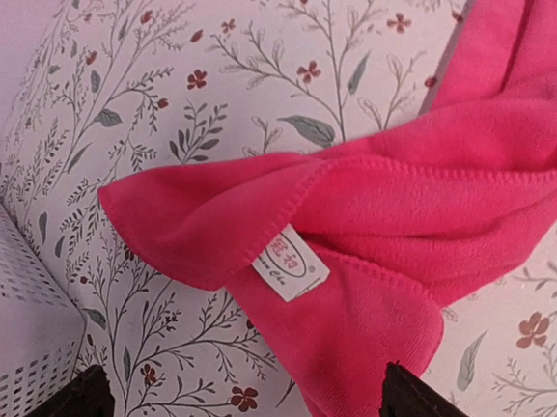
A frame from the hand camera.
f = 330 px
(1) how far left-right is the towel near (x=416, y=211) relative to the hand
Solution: Lining my fingers up with the towel near (x=416, y=211) takes a sideways move of 67 millimeters right.
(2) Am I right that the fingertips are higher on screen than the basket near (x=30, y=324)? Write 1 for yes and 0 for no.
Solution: 0.
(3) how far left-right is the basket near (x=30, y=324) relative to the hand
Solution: Lining my fingers up with the basket near (x=30, y=324) takes a sideways move of 141 millimeters left.
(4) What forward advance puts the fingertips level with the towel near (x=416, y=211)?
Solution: The along-axis distance from the fingertips to the towel near (x=416, y=211) works out to 45 millimeters.
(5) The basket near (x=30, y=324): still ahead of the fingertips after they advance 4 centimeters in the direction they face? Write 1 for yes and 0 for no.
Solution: 1
